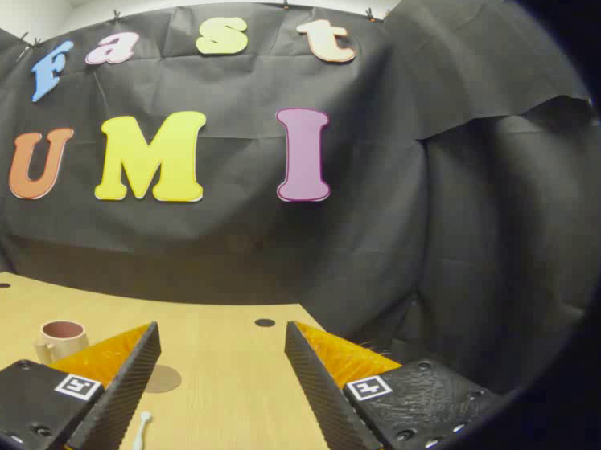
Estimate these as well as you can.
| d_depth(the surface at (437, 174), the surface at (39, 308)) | 15 inches. |
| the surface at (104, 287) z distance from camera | 26 inches. |
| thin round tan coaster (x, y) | (162, 377) |
